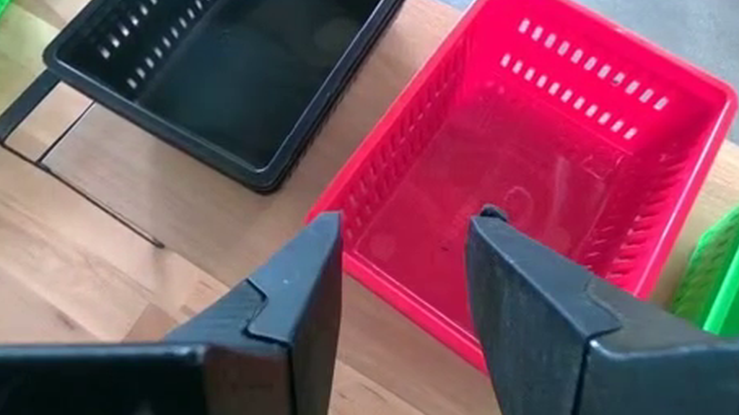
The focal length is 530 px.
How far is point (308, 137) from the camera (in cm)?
21.2
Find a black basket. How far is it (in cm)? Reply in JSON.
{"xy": [248, 20], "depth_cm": 29.7}
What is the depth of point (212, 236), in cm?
25.6
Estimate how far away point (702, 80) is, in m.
0.225
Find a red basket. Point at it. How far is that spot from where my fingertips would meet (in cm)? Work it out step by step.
Where the fingertips would meet: at (408, 233), depth: about 10.9 cm
Red basket: at (541, 181), depth: about 27.6 cm
Ahead = object depth - fingertip depth = 27.6 - 10.9 = 16.7 cm
Right of the fingertips: about 8.6 cm
Down from the fingertips: about 0.1 cm
Straight-line distance = sqrt(ahead^2 + right^2 + down^2) = sqrt(16.7^2 + 8.6^2 + 0.1^2) = 18.8 cm
